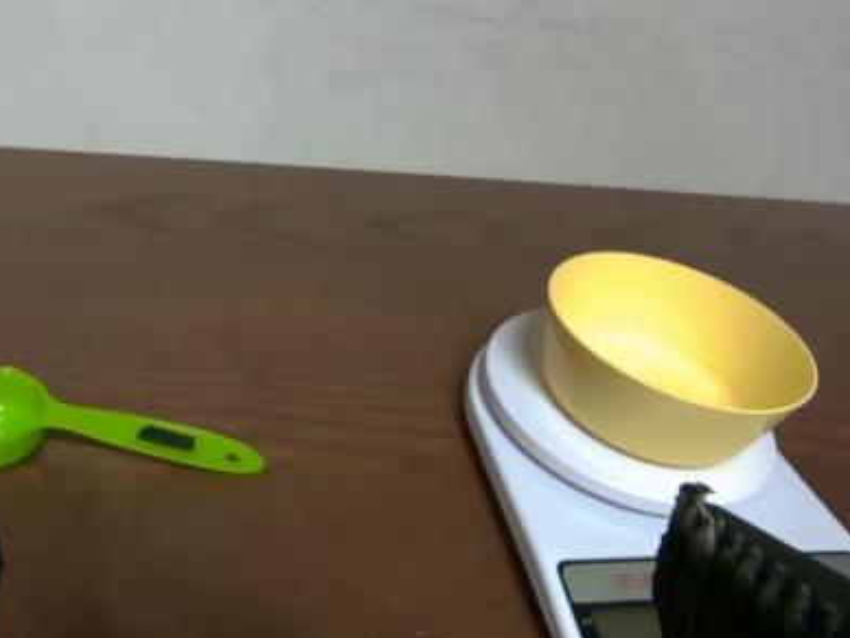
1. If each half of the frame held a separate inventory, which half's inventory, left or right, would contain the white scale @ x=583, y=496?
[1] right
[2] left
1
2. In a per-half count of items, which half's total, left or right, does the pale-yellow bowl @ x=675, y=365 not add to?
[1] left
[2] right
1
